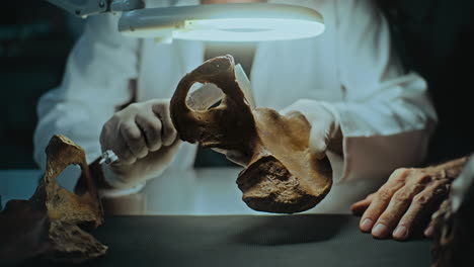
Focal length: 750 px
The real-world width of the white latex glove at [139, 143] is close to 90 mm.
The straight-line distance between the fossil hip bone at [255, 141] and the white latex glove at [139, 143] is 153 mm.
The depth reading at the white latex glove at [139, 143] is 882 mm.
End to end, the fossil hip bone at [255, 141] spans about 196 mm.
